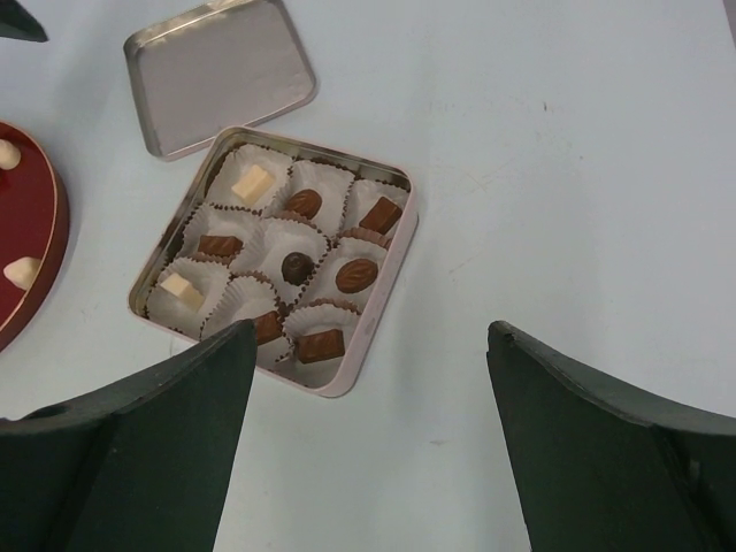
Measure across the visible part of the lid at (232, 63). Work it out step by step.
Actual size ≈ 19.0 cm
Opposite edges: (136, 104), (297, 36)
Size in pixels = √((297 − 136)² + (104 − 36)²) = 175 px
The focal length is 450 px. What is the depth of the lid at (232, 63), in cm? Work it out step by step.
Depth = focal length × actual size ÷ size in pixels = 450 × 19.0 ÷ 175 = 48.9 cm
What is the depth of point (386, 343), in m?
0.362
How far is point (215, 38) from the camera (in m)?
0.503
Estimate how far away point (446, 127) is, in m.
0.423
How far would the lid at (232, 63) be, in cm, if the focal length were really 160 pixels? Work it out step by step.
Depth = focal length × actual size ÷ size in pixels = 160 × 19.0 ÷ 175 = 17.4 cm
